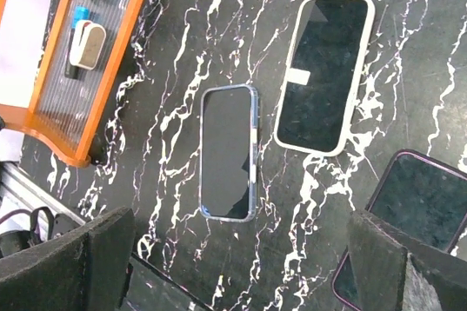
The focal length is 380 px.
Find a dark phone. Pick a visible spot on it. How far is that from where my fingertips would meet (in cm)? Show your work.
Where the fingertips would meet: pixel (238, 217), depth ≈ 14.9 cm
Dark phone: pixel (229, 137), depth ≈ 42.2 cm
Ahead = object depth - fingertip depth = 42.2 - 14.9 = 27.3 cm
Right of the fingertips ≈ -2.5 cm
Down from the fingertips ≈ -5.6 cm
Distance = sqrt(ahead^2 + right^2 + down^2) = sqrt(27.3^2 + (-2.5)^2 + (-5.6)^2) = 28.0 cm
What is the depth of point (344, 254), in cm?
34.8
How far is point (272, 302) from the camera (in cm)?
40.0
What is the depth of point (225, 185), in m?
0.424
